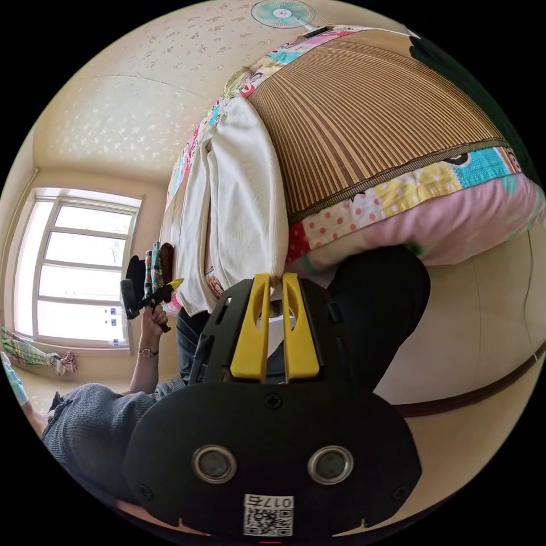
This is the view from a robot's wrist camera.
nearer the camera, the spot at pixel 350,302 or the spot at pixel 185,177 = spot at pixel 350,302
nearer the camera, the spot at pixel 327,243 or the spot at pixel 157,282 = spot at pixel 327,243
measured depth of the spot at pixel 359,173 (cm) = 17
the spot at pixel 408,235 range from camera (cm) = 15
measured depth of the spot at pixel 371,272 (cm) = 18
